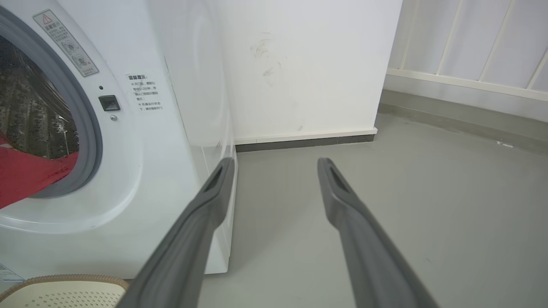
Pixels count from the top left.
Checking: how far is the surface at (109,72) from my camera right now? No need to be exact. Roughly 27 cm.
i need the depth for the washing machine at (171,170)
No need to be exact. Roughly 34 cm.
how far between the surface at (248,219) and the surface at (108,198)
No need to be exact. Roughly 42 cm.
